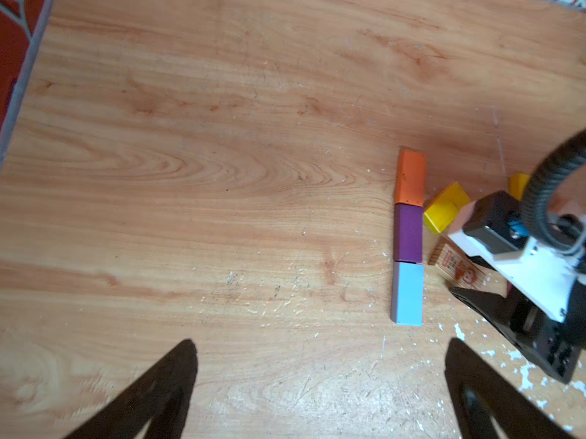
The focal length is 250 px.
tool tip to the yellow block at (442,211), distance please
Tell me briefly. Close to 9.7 inches.
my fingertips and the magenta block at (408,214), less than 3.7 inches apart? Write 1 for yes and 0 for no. 0
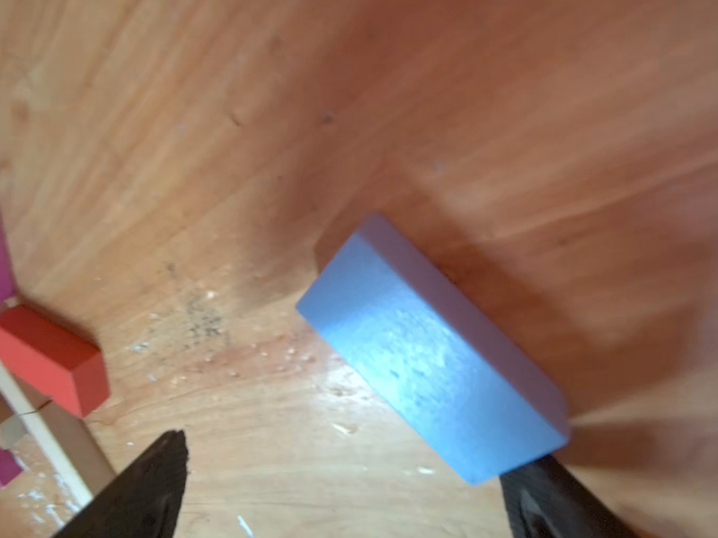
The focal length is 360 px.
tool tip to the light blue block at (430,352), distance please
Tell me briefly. Close to 1.5 inches.
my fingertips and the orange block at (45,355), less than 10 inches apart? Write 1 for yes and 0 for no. 1
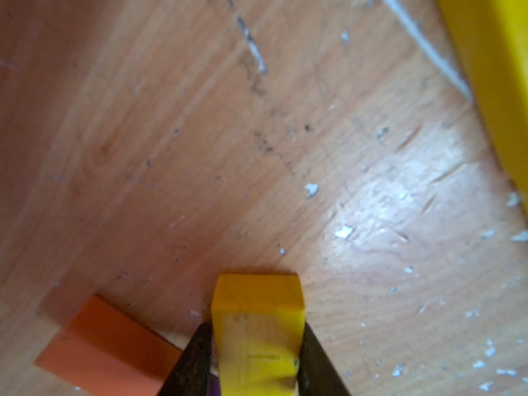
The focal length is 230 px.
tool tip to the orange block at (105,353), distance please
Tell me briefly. Close to 2.1 inches.
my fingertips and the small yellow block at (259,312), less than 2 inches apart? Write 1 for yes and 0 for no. 1
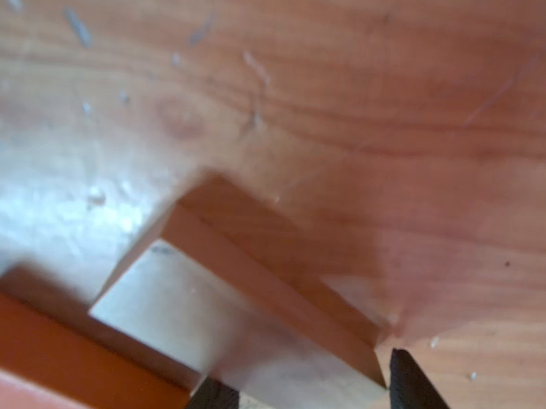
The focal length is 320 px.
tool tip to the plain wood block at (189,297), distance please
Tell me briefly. Close to 1.9 inches.
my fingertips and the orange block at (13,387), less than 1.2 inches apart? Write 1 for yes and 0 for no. 0
